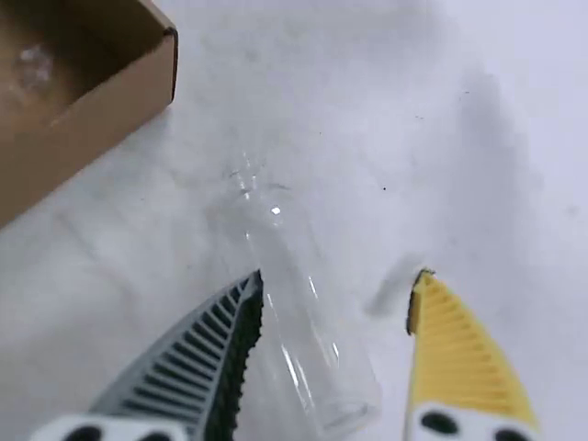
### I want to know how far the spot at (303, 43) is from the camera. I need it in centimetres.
The range from the camera to the spot at (303, 43) is 24.5 centimetres.

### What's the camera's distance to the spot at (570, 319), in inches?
Looking through the camera, the spot at (570, 319) is about 9.3 inches away.

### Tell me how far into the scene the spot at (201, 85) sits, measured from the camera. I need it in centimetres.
From the viewpoint of this photo, the spot at (201, 85) is 21.6 centimetres away.

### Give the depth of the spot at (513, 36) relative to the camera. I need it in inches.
The estimated depth of the spot at (513, 36) from the camera is 11.9 inches.

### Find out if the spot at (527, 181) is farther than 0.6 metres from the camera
No.

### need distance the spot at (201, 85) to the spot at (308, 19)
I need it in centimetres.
Between the spot at (201, 85) and the spot at (308, 19), the distance is 8.4 centimetres.

